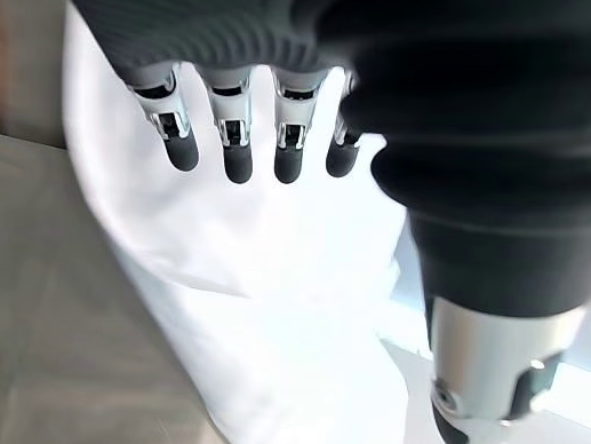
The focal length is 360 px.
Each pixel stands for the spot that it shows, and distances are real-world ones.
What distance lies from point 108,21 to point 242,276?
25.4cm

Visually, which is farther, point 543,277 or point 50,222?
point 50,222

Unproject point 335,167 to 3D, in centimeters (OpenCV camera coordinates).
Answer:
(1.9, -2.5, 17.3)

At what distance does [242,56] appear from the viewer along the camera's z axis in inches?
3.33

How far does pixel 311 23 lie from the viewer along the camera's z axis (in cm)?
6.8

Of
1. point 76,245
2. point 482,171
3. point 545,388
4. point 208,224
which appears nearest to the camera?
point 482,171

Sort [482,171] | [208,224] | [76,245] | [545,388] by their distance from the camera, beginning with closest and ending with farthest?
[482,171] < [545,388] < [208,224] < [76,245]

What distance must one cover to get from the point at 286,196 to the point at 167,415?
271 millimetres

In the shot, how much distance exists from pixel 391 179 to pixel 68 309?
438 millimetres

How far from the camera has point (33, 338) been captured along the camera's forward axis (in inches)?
16.31

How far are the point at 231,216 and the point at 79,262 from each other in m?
0.195

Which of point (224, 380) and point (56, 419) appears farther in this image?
point (56, 419)

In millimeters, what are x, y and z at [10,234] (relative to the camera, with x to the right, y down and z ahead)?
(-322, 14, 400)

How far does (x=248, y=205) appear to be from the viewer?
0.317 metres

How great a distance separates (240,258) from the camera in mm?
310

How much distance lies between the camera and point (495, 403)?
0.077 metres

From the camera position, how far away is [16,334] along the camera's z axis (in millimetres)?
424

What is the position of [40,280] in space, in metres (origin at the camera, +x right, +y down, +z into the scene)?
(-0.291, 0.067, 0.399)

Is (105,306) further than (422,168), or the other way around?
(105,306)

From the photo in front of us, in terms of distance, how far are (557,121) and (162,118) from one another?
0.434 feet

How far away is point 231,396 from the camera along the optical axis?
1.129 ft

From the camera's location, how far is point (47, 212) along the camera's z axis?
0.372 meters
